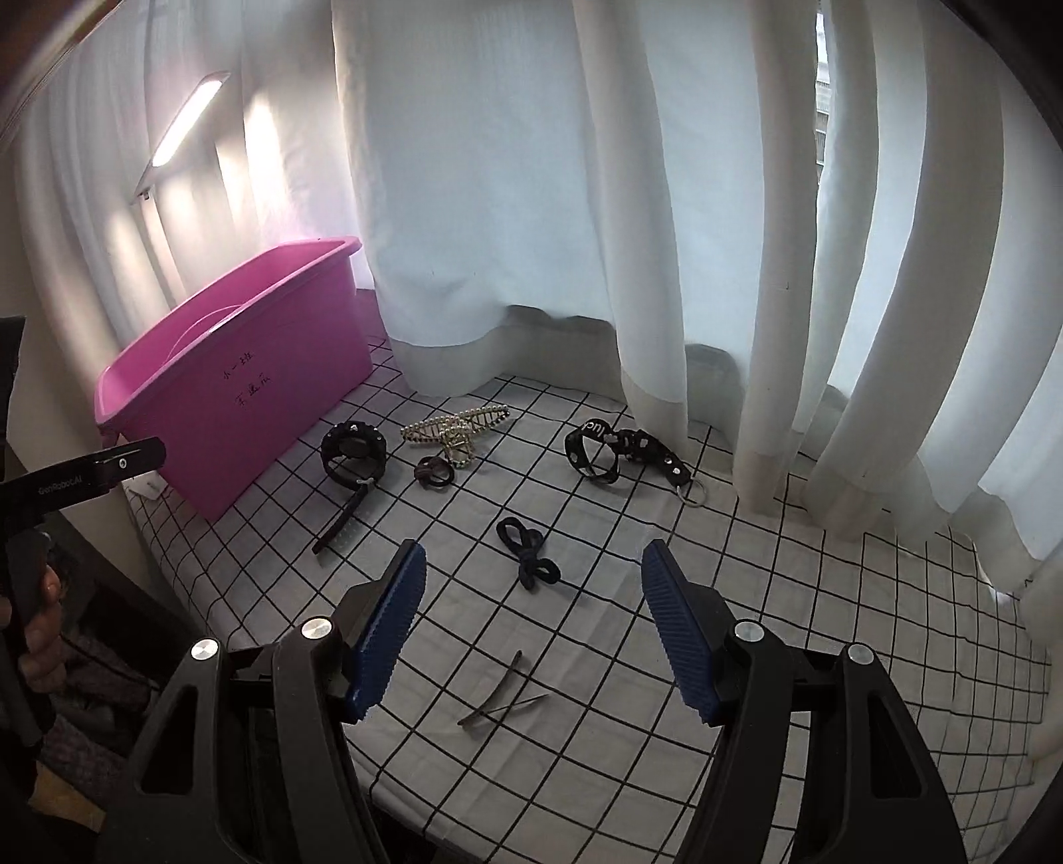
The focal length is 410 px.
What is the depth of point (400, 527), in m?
0.348
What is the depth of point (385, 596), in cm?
8.7
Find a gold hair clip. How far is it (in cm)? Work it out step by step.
Location: (452, 430)
Edges: (453, 415), (466, 465)
Apparent size = √((466 - 453)² + (465 - 415)²) = 52 px
Actual size ≈ 5.1 cm
Distance = focal length × actual size / apparent size = 410 × 5.1 / 52 = 40.2 cm
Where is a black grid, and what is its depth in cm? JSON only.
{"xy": [599, 772], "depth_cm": 20.2}
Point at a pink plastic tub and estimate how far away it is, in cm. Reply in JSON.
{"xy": [256, 355], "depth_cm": 33.9}
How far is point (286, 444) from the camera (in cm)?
42.2
